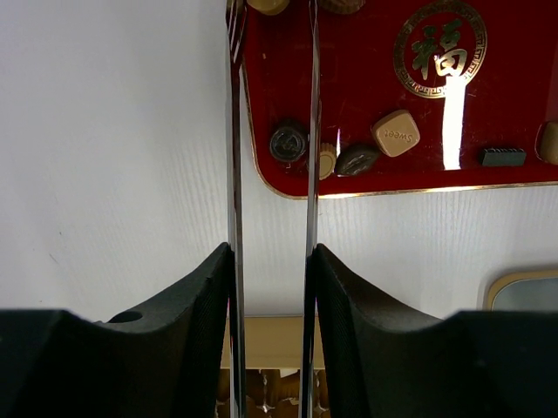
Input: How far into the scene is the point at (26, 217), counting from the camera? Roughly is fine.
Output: 28 cm
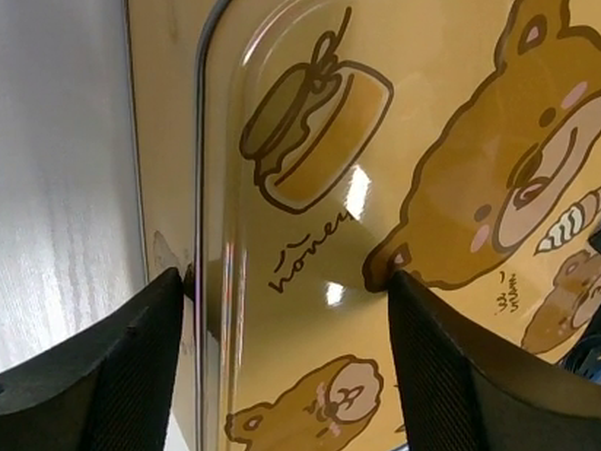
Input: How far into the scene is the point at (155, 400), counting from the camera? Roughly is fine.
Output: 11 cm
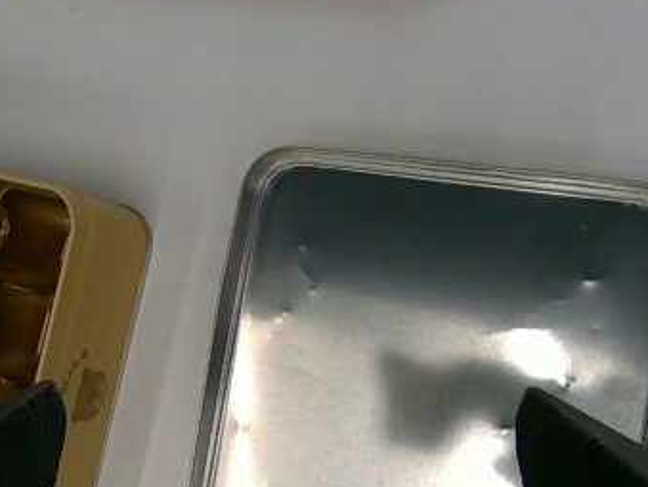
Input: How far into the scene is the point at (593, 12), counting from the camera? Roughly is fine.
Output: 31 cm
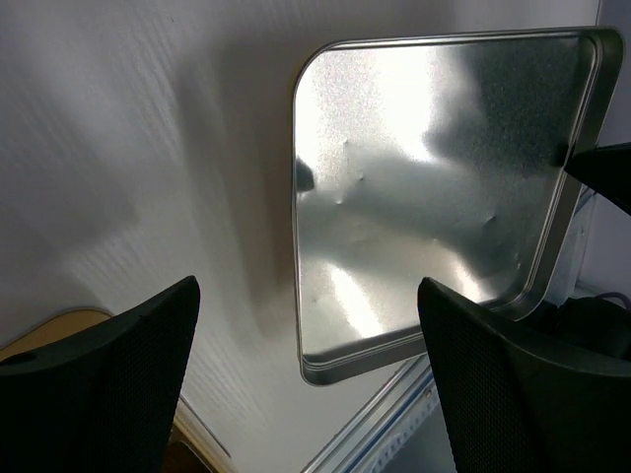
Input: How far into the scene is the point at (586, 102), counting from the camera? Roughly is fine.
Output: 22 cm
